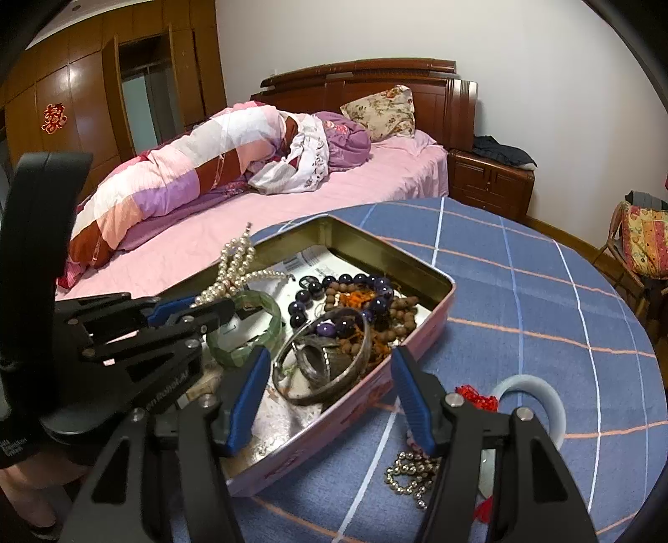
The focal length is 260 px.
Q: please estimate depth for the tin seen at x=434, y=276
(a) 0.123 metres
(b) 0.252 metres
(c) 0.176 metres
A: (c) 0.176 metres
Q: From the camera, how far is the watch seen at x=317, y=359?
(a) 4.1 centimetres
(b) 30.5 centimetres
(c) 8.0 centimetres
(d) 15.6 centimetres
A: (d) 15.6 centimetres
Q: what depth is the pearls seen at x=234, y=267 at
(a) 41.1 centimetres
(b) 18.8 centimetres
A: (b) 18.8 centimetres
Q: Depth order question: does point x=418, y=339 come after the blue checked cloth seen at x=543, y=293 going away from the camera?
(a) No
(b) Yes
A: (a) No
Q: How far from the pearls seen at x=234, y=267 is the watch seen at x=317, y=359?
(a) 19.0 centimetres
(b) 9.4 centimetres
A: (b) 9.4 centimetres
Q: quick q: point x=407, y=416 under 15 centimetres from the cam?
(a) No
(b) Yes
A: (b) Yes
